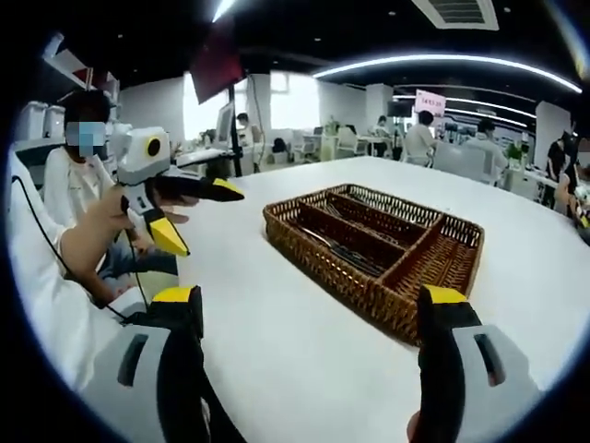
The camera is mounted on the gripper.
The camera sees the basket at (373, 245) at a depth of 27 centimeters.
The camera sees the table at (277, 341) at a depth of 17 centimeters.
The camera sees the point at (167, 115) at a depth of 309 centimeters.
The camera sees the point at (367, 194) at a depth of 46 centimeters.
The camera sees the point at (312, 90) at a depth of 466 centimeters.
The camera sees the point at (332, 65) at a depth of 386 centimeters.
